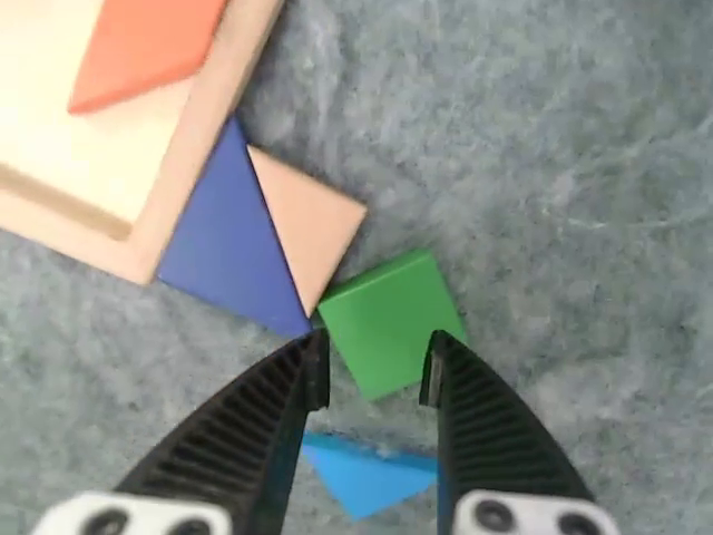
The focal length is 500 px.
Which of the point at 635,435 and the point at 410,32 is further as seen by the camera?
the point at 635,435

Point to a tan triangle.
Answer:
[308,227]

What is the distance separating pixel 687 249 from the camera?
152 millimetres

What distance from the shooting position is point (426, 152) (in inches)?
5.50

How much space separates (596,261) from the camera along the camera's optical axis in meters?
0.151

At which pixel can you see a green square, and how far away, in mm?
(391, 319), 145 mm

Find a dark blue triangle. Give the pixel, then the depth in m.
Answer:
[232,239], 0.135 m

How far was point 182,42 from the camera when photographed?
12.1cm

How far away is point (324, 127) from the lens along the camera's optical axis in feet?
0.447

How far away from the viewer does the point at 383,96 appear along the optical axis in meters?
0.135

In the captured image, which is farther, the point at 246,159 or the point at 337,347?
the point at 337,347

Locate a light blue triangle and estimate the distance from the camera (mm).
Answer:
(364, 474), 157 mm

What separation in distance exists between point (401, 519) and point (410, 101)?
5.29 inches

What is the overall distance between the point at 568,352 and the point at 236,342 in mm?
103

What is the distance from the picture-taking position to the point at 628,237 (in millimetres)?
150

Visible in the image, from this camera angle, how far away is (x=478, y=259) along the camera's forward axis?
0.149 metres

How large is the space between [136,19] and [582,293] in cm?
14.2

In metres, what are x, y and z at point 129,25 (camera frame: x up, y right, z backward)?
(0.055, -0.052, -0.119)

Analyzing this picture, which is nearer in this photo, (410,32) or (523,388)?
(410,32)

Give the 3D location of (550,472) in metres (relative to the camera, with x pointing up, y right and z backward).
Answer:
(-0.034, 0.033, -0.083)

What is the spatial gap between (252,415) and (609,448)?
0.131 metres
